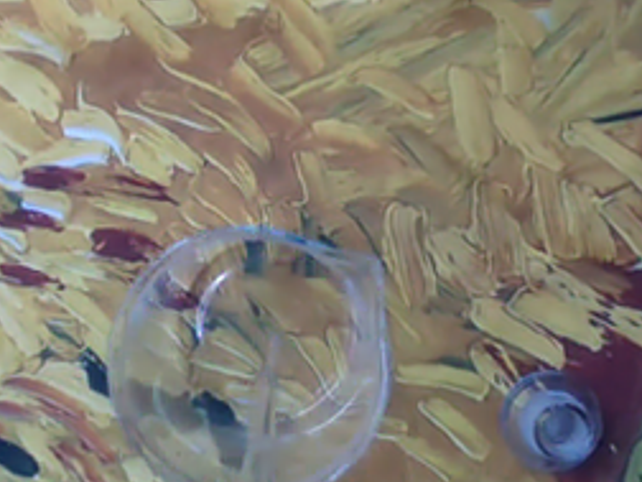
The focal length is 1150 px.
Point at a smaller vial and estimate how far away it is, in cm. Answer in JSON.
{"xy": [551, 409], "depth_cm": 43.9}
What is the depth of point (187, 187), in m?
0.452
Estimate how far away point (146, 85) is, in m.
0.453
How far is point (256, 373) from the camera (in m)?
0.450
